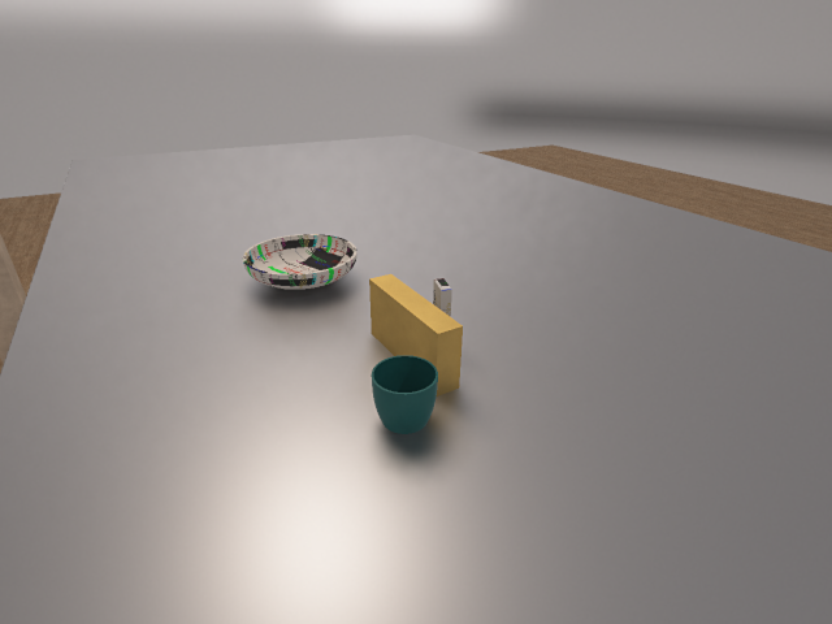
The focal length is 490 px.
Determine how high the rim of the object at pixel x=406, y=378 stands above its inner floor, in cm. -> 3.6
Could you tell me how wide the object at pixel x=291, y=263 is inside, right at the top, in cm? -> 12.6
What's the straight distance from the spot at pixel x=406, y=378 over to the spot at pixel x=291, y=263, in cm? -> 30.4
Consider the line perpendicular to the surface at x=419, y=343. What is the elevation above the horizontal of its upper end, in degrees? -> 0
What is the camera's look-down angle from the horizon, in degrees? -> 28
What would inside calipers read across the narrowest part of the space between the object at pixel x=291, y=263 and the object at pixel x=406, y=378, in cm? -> 19.5
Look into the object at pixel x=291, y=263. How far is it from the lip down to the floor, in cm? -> 2.7
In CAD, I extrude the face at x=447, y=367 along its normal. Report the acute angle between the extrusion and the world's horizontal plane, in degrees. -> 0
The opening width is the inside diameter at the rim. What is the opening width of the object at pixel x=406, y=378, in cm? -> 4.5
